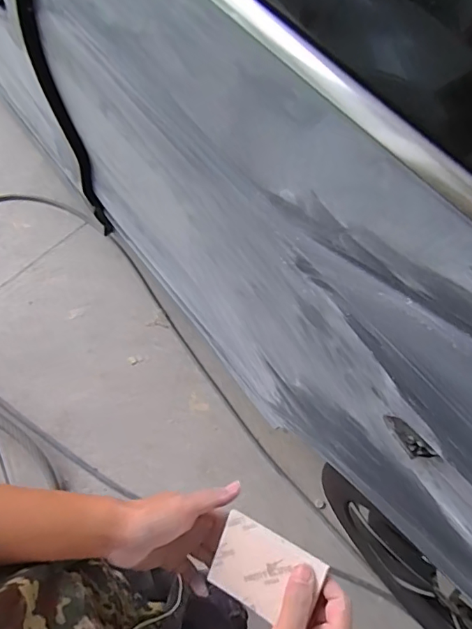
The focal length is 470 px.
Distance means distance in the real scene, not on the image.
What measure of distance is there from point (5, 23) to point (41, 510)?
2.270ft

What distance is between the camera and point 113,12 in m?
0.560

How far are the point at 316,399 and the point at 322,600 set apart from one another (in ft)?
0.806

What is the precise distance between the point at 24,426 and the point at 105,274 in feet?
1.655

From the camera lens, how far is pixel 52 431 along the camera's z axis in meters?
1.330

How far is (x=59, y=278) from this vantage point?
1.468 meters

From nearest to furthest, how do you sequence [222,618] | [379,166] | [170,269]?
[379,166]
[222,618]
[170,269]

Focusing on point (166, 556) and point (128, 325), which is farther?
point (128, 325)

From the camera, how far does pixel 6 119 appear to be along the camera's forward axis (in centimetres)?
156.4

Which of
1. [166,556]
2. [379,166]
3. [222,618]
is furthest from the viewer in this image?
[222,618]

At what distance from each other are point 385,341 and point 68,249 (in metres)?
1.259

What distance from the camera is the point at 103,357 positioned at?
4.601 ft

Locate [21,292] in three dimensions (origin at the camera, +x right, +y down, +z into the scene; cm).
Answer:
(-65.3, -6.8, 143.8)

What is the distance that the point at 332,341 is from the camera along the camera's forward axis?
502 millimetres

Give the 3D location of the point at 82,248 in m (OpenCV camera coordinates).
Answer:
(-0.484, -0.206, 1.487)

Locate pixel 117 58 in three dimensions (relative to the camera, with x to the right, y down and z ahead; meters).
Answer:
(-0.142, -0.307, 0.568)

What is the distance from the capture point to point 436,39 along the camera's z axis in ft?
4.687

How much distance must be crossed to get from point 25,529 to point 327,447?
42.9 cm

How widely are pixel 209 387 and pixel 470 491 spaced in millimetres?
979

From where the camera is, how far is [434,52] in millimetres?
1458

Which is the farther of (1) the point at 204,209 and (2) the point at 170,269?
(2) the point at 170,269

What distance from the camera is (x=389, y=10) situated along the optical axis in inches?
56.18

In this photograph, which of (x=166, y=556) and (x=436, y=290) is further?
(x=166, y=556)
